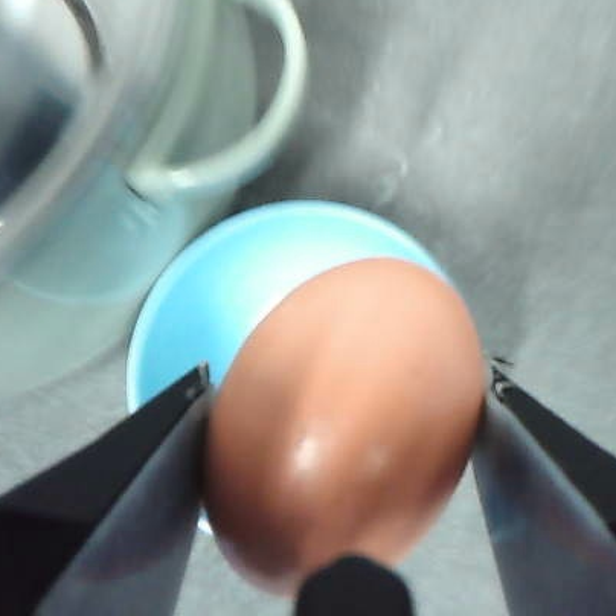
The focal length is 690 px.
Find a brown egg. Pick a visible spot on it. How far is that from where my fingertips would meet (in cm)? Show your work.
Where the fingertips would meet: at (342, 380), depth ≈ 13.4 cm
Brown egg: at (346, 417), depth ≈ 9.6 cm
Ahead = object depth − fingertip depth = 9.6 − 13.4 = -3.8 cm
Right of the fingertips ≈ 0.1 cm
Down from the fingertips ≈ -0.2 cm
Total distance = √(ahead² + right² + down²) = √((-3.8)² + 0.1² + (-0.2)²) = 3.8 cm
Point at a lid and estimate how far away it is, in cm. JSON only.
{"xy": [0, 9], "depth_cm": 28.9}
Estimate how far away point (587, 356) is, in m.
0.289
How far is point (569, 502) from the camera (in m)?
0.087
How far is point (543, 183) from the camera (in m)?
0.304
